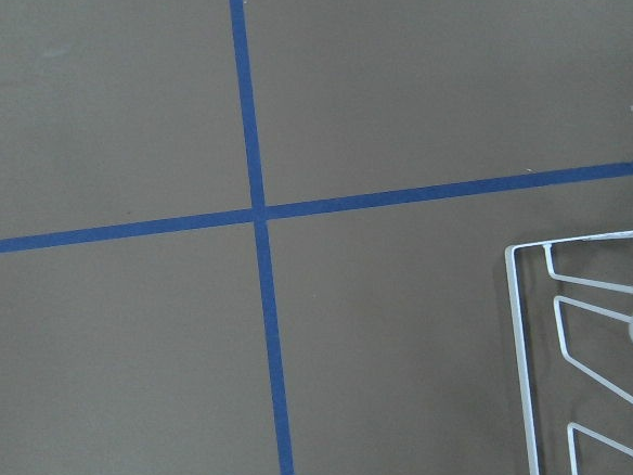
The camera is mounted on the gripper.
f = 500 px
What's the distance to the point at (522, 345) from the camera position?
Approximately 37.1 centimetres.

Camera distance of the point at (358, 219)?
Its depth is about 37.6 centimetres.

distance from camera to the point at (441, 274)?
The point at (441, 274) sits about 37.4 centimetres away.

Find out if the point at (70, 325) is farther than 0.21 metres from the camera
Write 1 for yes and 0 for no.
1

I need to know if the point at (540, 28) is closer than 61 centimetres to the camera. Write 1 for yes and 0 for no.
1

